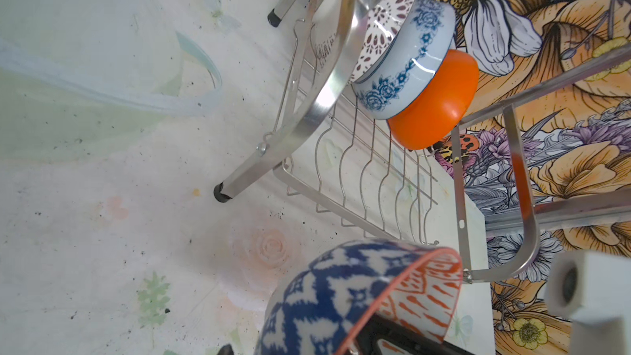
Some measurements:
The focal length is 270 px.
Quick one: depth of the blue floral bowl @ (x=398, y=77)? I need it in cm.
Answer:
25.5 cm.
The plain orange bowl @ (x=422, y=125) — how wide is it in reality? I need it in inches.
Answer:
1.9 in.
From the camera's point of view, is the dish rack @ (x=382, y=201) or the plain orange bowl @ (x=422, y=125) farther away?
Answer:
The dish rack.
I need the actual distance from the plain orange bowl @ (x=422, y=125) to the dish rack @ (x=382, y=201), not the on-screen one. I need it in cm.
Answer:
14.3 cm.
